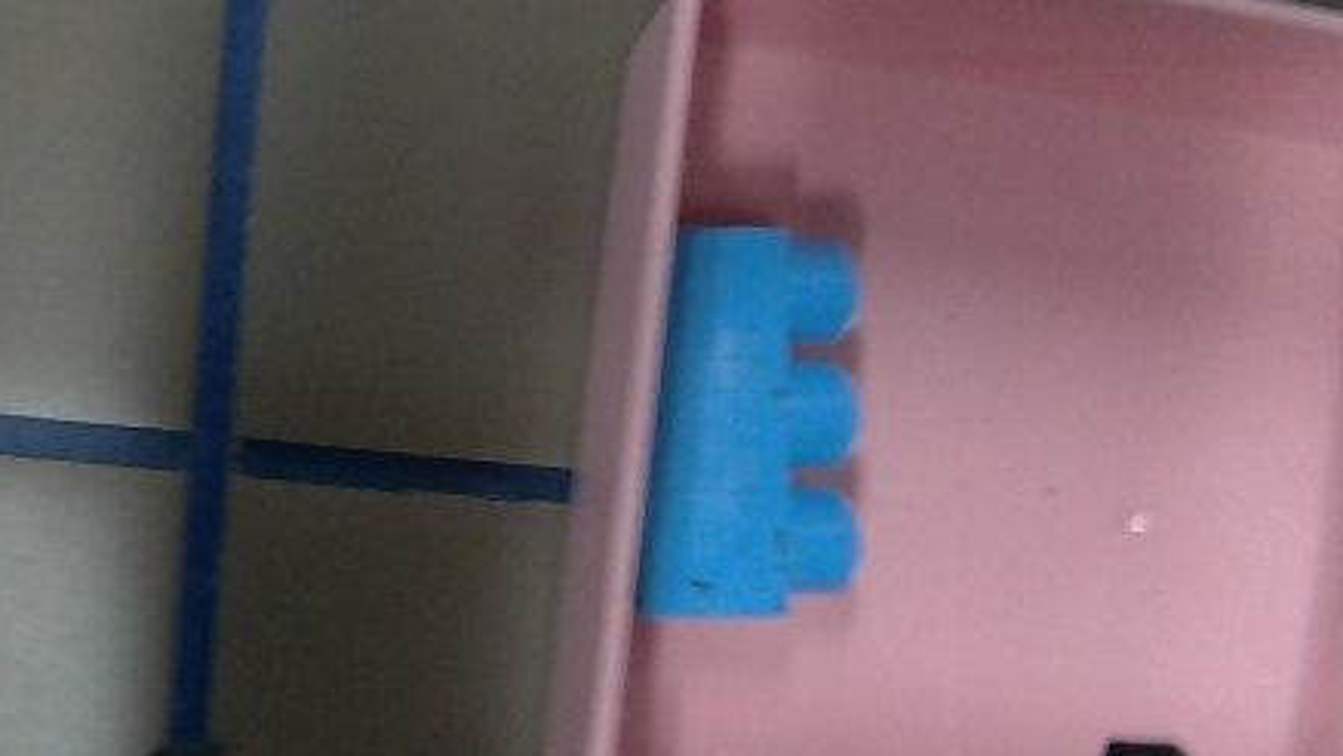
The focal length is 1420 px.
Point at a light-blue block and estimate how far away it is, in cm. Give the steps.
Location: (745, 539)
Opposite edges: (749, 228), (749, 616)
Span in the image = 616 - 228 = 388 px
Actual span: about 9.4 cm
Depth = focal length * actual span / span in the image = 1420 * 9.4 / 388 = 34.4 cm
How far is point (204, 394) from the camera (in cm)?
36.4
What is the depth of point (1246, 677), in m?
0.404
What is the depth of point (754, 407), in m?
0.346
